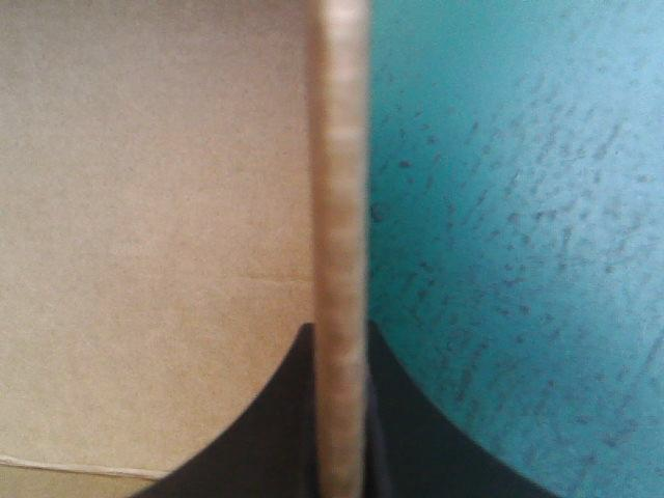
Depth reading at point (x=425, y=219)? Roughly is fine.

0.22 metres

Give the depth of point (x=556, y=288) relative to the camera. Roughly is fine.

0.20 metres

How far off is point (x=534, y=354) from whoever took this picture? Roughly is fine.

0.20 metres

